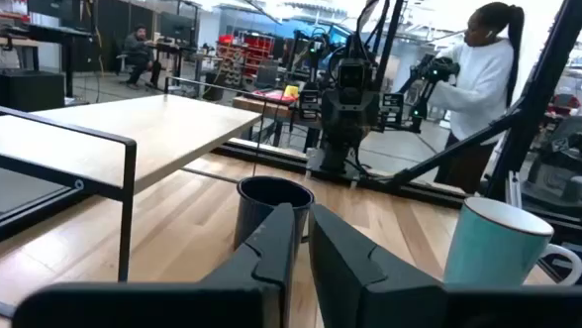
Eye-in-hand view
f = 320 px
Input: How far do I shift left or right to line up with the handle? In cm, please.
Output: right 32.1
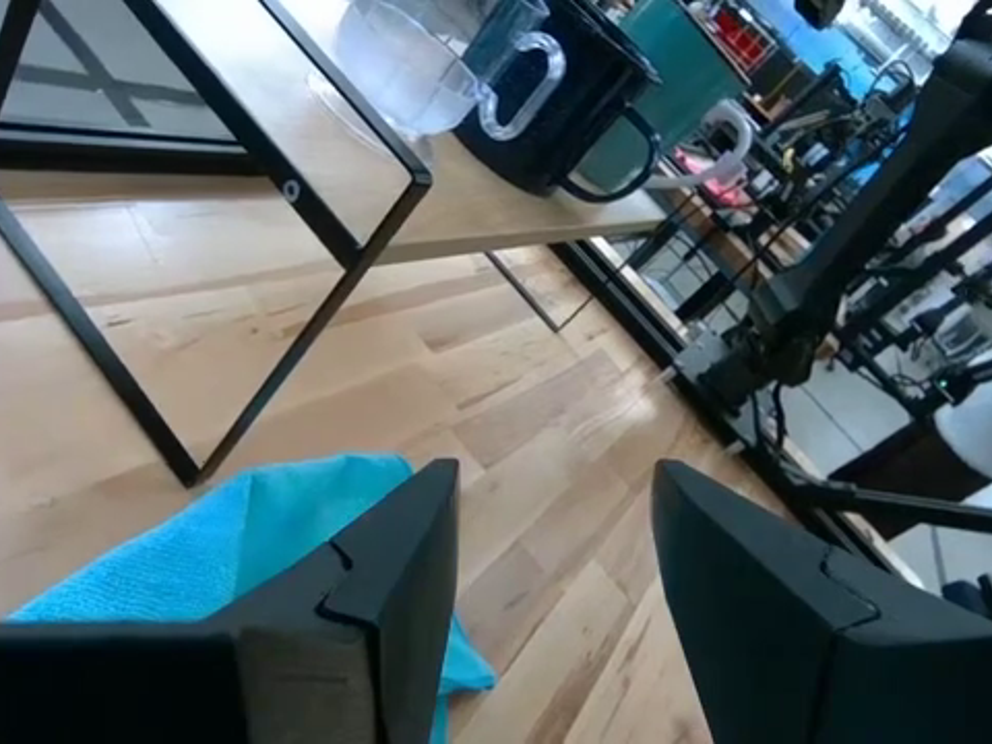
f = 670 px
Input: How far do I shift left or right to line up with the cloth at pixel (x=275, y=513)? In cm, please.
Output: left 11.1
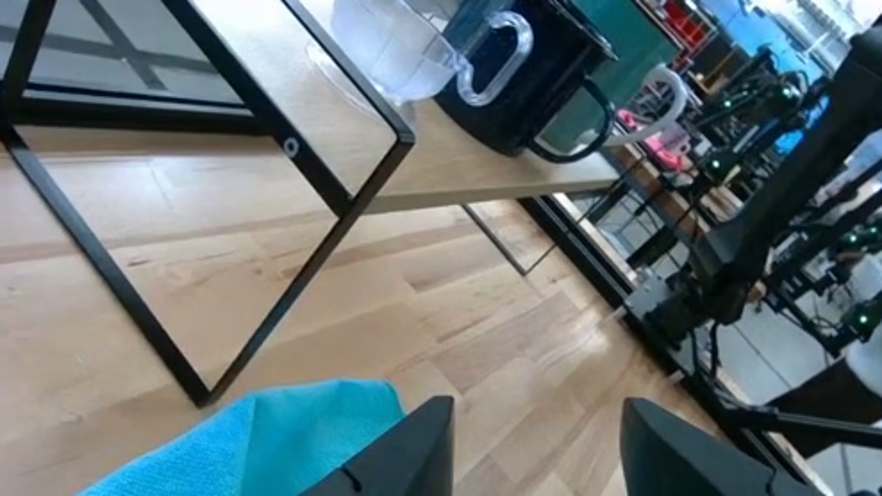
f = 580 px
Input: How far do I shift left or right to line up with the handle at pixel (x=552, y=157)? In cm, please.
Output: right 2.9
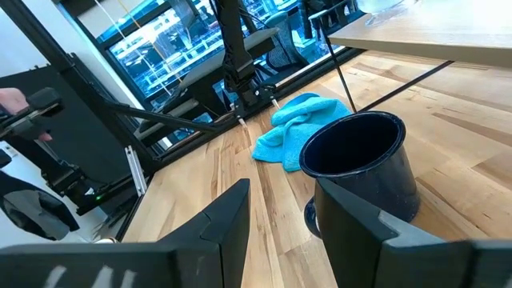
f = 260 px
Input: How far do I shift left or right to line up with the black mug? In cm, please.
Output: right 9.7
